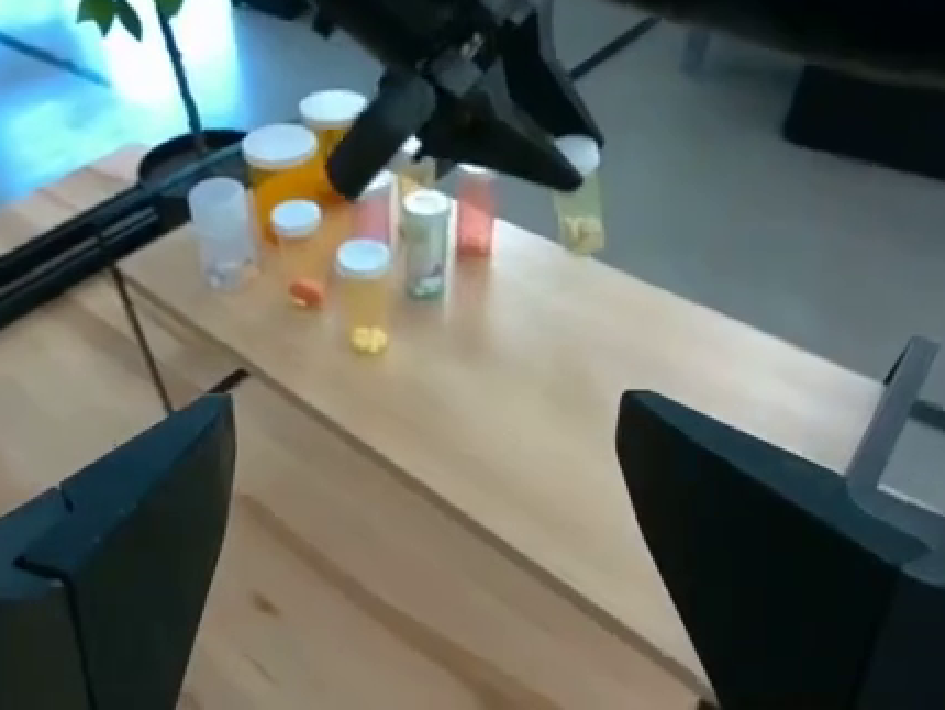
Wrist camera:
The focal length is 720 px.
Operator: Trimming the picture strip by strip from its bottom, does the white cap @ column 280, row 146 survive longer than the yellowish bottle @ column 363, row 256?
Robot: yes
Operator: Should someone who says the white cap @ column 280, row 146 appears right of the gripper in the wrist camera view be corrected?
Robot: yes
